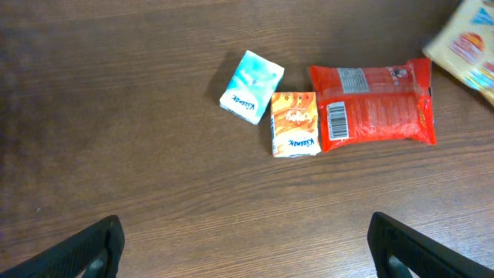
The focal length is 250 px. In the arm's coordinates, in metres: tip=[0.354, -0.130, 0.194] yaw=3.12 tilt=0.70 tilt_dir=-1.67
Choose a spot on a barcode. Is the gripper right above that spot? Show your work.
Barcode: at (338, 122)
Going straight down, the gripper lands at: (234, 210)
Offset right in the image ≈ 0.118 m
Offset up in the image ≈ 0.102 m
Image right, in the arm's axes = (cos(yaw), sin(yaw)) = (cos(3.12), sin(3.12)) = (-1.000, 0.022)
Image up, in the arm's axes = (-sin(yaw), cos(yaw)) = (-0.022, -1.000)
Move = offset right × image right + offset up × image up = 0.118 × (-1.000, 0.022) + 0.102 × (-0.022, -1.000) = (-0.120, -0.099) m
Target = tip + move = (0.354, -0.130) + (-0.120, -0.099) = (0.234, -0.229) m
Distance to move = √((-0.120)² + (-0.099)²) = 0.156 m
Lined up (within 0.02 m)? 0.156 ≥ 0.02, so no
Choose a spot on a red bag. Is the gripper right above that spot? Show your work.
Red bag: at (373, 104)
Going straight down, the gripper lands at: (234, 210)
Offset right in the image ≈ 0.160 m
Offset up in the image ≈ 0.122 m
Image right, in the arm's axes = (cos(yaw), sin(yaw)) = (cos(3.12), sin(3.12)) = (-1.000, 0.022)
Image up, in the arm's axes = (-sin(yaw), cos(yaw)) = (-0.022, -1.000)
Move = offset right × image right + offset up × image up = 0.160 × (-1.000, 0.022) + 0.122 × (-0.022, -1.000) = (-0.163, -0.118) m
Target = tip + move = (0.354, -0.130) + (-0.163, -0.118) = (0.191, -0.248) m
Distance to move = √((-0.163)² + (-0.118)²) = 0.201 m
Lined up (within 0.02 m)? 0.201 ≥ 0.02, so no
